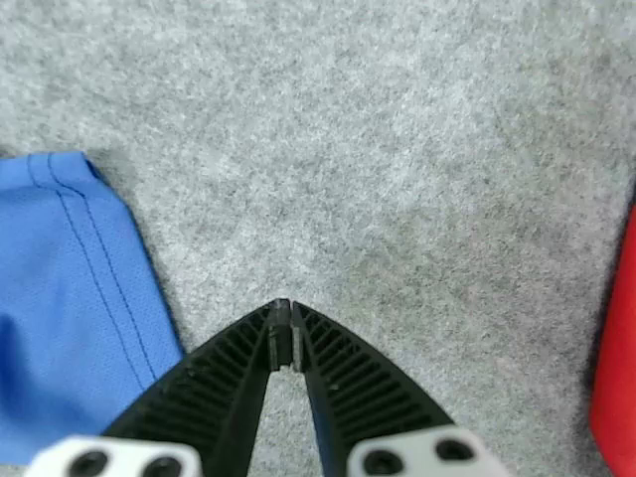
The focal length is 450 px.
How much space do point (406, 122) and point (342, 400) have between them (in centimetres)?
9.5

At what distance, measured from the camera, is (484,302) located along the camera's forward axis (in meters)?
0.161

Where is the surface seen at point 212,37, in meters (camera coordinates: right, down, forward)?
(-0.030, -0.061, 0.141)

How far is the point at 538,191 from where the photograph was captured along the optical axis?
15.5 cm

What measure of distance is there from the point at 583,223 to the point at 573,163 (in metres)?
0.021

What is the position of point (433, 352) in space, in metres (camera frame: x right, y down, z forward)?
(0.045, 0.042, 0.162)

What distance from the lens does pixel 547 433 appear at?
0.560 ft

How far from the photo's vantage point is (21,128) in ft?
0.467

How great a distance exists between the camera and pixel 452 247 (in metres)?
0.157

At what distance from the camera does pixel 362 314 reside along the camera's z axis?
0.159 metres

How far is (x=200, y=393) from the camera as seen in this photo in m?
0.091

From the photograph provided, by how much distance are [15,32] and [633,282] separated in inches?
8.37

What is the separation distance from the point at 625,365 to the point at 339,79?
133mm

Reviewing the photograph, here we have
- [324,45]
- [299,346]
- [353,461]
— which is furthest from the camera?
[324,45]

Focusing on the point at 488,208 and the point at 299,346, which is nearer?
the point at 299,346

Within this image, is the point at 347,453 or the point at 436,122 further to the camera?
the point at 436,122

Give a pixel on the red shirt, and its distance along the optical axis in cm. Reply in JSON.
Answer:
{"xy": [616, 368], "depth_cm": 15.2}

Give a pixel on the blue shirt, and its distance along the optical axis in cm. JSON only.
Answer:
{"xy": [71, 298], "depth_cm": 15.0}

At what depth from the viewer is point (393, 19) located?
0.143 m
